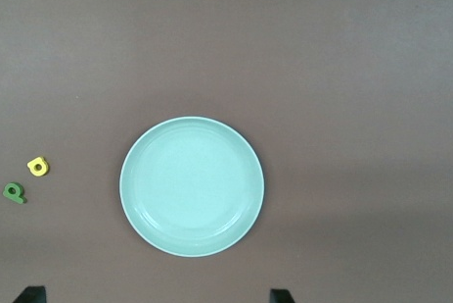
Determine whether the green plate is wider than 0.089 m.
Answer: Yes
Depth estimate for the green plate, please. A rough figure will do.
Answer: 0.54 m
